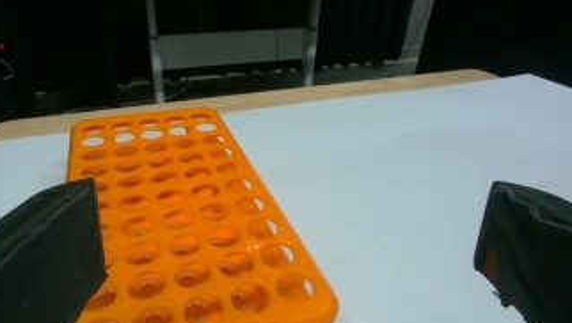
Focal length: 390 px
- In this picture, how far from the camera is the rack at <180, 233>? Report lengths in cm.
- 21.2 cm
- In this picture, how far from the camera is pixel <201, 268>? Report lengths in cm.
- 19.3 cm
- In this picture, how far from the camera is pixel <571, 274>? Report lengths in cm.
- 6.9 cm
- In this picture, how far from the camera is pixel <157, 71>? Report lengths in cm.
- 167.9 cm
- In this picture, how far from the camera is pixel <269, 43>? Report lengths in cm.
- 191.1 cm
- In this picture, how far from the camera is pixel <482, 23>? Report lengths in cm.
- 133.5 cm
